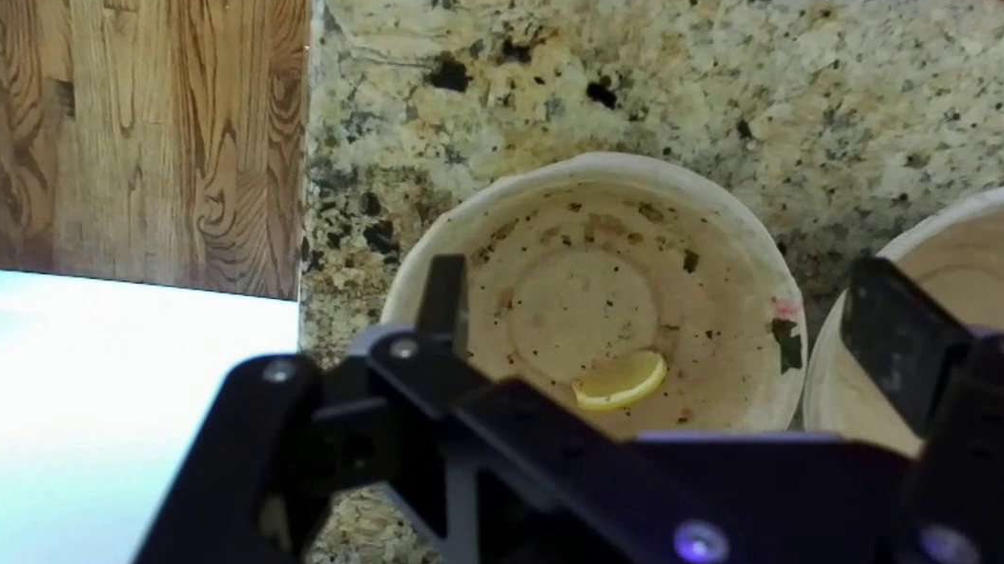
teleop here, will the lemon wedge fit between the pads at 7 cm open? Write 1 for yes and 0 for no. 1
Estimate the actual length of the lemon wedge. about 5.3 cm
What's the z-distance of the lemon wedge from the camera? about 38.8 cm
